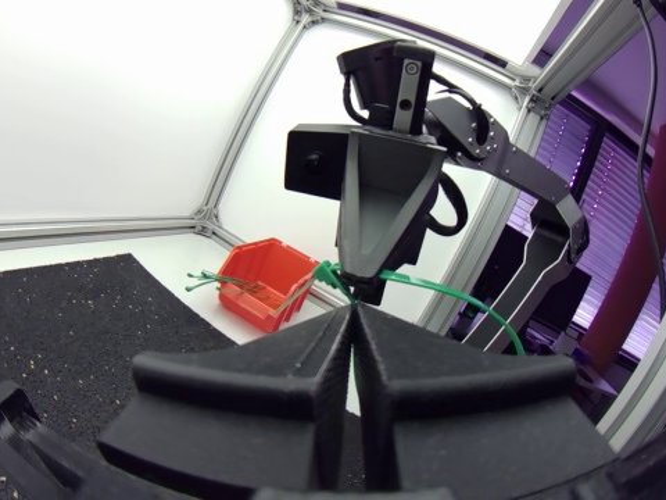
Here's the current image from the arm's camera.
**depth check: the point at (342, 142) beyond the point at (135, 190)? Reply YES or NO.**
NO.

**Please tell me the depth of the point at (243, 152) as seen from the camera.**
88.9 cm.

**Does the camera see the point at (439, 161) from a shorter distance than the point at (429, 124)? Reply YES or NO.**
YES.

